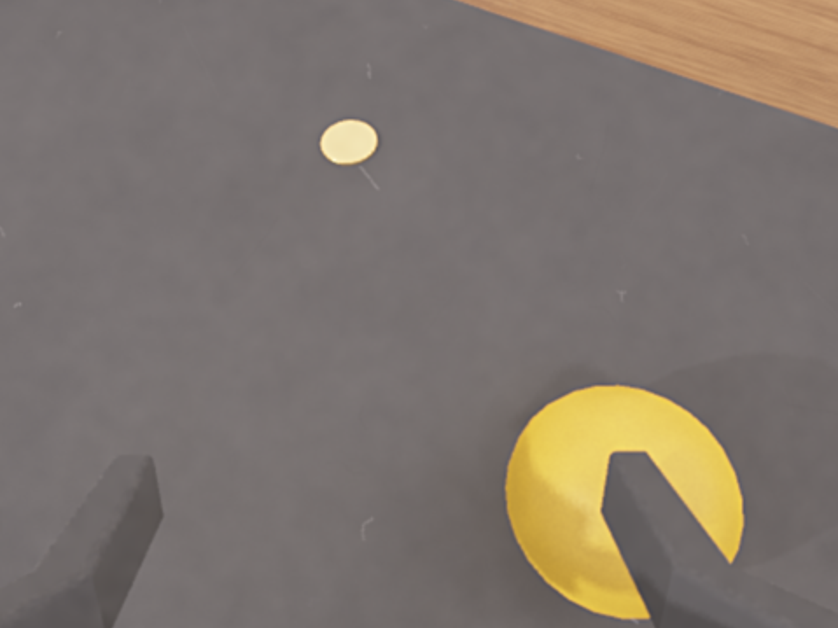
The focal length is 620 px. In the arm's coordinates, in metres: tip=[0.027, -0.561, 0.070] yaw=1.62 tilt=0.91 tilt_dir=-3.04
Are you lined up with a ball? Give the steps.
Ball: at (574, 480)
Spot straight below the gripper: (397, 536)
Offset right in the picture ≈ 0.043 m
Offset up in the picture ≈ 0.004 m
Picture right, in the arm's axes = (cos(yaw), sin(yaw)) = (cos(1.62), sin(1.62)) = (-0.049, 0.999)
Picture up, in the arm's axes = (-sin(yaw), cos(yaw)) = (-0.999, -0.049)
Move = offset right × picture right + offset up × picture up = 0.043 × (-0.049, 0.999) + 0.004 × (-0.999, -0.049) = (-0.006, 0.043) m
Goal = tip + move = (0.027, -0.561) + (-0.006, 0.043) = (0.021, -0.518) m
Distance to move = √((-0.006)² + 0.043²) = 0.043 m
Lined up (within 0.02 m)? 0.043 ≥ 0.02, so no
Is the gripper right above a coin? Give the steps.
Coin: at (349, 142)
Spot straight below the gripper: (397, 536)
Offset right in the picture ≈ -0.017 m
Offset up in the picture ≈ 0.158 m
Picture right, in the arm's axes = (cos(yaw), sin(yaw)) = (cos(1.62), sin(1.62)) = (-0.049, 0.999)
Picture up, in the arm's axes = (-sin(yaw), cos(yaw)) = (-0.999, -0.049)
Move = offset right × picture right + offset up × picture up = -0.017 × (-0.049, 0.999) + 0.158 × (-0.999, -0.049) = (-0.157, -0.025) m
Goal = tip + move = (0.027, -0.561) + (-0.157, -0.025) = (-0.130, -0.586) m
Distance to move = √((-0.157)² + (-0.025)²) = 0.159 m
Lined up (within 0.02 m)? 0.159 ≥ 0.02, so no
